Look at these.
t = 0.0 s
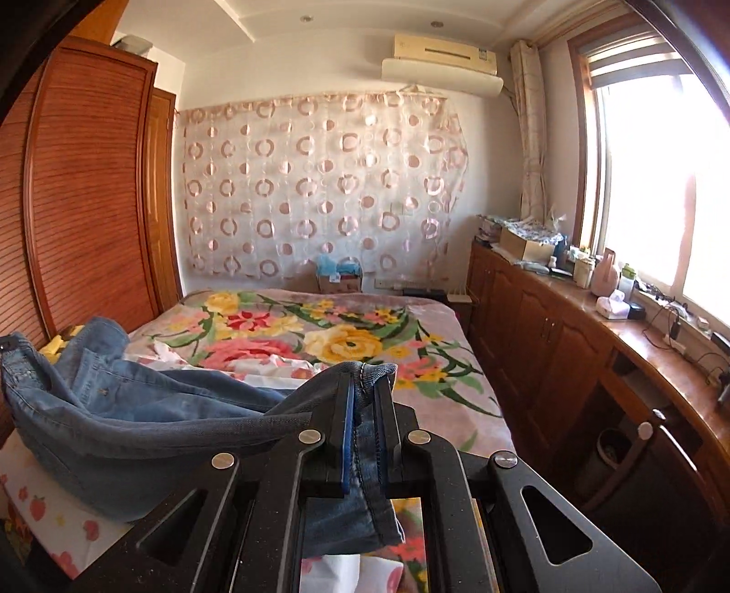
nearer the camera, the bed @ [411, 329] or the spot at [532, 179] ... The bed @ [411, 329]
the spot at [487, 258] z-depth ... 1.71 metres
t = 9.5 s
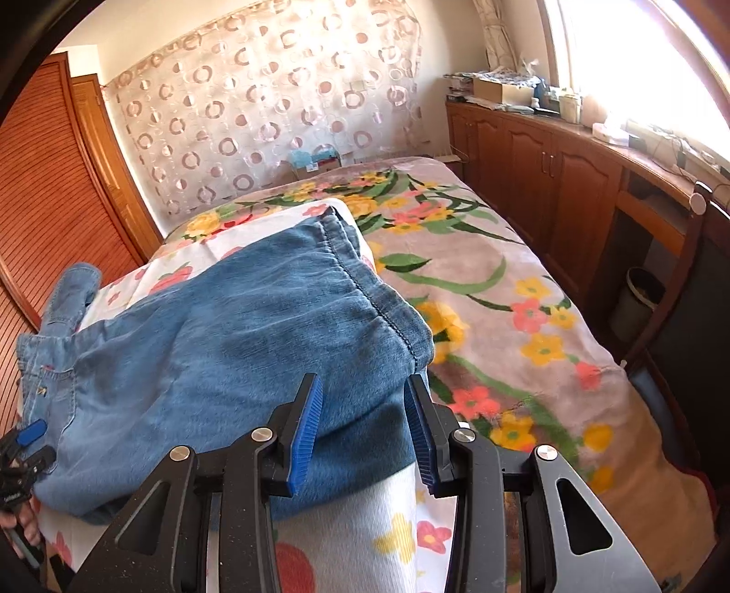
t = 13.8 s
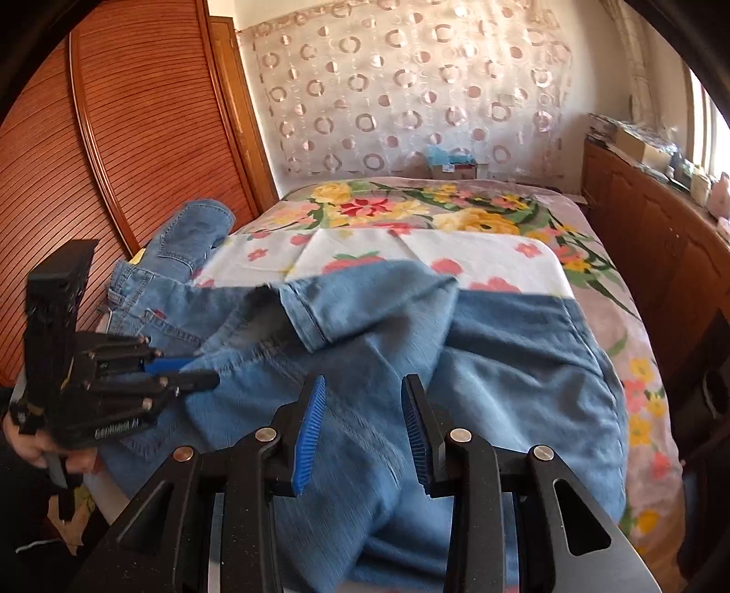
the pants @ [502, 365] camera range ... 0.18 metres
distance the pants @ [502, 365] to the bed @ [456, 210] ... 0.92 metres
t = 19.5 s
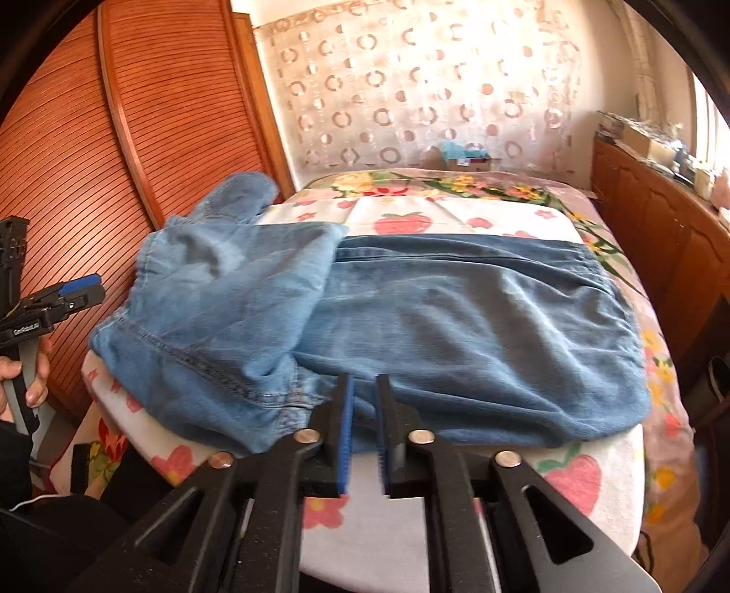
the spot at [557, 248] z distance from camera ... 0.27 metres
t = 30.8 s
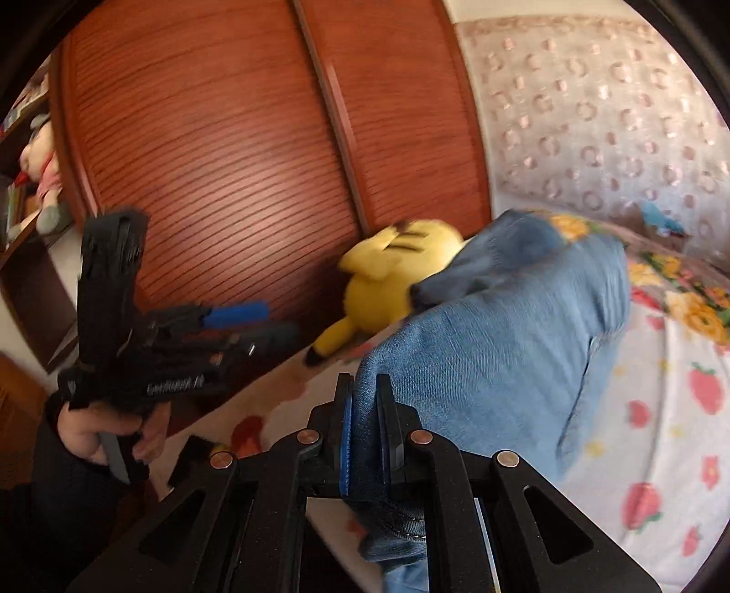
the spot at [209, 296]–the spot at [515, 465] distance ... 0.70 metres
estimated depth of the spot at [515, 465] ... 0.06 metres
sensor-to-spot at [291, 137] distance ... 0.60 metres
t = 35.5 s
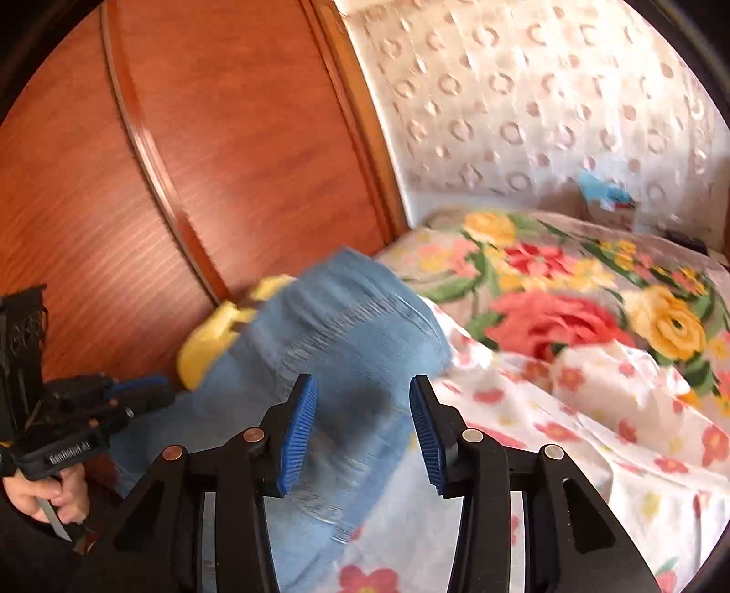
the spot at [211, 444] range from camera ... 0.12 metres
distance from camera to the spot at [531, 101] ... 0.97 metres
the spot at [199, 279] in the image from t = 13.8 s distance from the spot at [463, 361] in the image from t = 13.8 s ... 0.37 metres
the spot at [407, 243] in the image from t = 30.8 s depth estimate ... 0.70 metres
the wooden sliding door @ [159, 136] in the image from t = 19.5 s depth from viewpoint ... 0.66 metres
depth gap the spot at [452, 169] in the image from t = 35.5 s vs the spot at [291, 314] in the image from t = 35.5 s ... 1.39 metres
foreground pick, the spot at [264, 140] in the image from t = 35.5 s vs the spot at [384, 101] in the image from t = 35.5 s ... The spot at [264, 140] in the image from t = 35.5 s
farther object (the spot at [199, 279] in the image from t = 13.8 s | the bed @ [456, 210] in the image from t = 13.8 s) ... The bed @ [456, 210] in the image from t = 13.8 s
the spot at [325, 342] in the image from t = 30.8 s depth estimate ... 0.70 metres
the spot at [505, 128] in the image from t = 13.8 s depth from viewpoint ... 1.36 metres
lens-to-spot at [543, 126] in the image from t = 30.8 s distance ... 1.27 metres
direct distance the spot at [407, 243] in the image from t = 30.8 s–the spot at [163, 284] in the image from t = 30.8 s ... 0.61 metres
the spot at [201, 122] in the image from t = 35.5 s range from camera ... 0.46 metres
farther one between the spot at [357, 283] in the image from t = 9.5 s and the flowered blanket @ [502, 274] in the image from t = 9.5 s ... The flowered blanket @ [502, 274] in the image from t = 9.5 s
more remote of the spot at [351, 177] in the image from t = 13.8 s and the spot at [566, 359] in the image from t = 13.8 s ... The spot at [351, 177] in the image from t = 13.8 s
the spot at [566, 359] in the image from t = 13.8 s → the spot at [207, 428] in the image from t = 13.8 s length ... 0.26 metres
